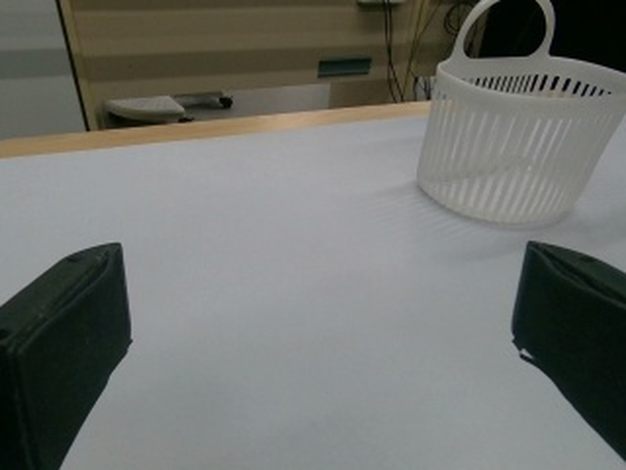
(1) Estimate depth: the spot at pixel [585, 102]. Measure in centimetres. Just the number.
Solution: 26.6
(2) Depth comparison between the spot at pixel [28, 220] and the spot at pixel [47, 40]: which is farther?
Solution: spot at pixel [47, 40]
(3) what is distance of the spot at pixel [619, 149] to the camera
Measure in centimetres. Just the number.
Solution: 45.3
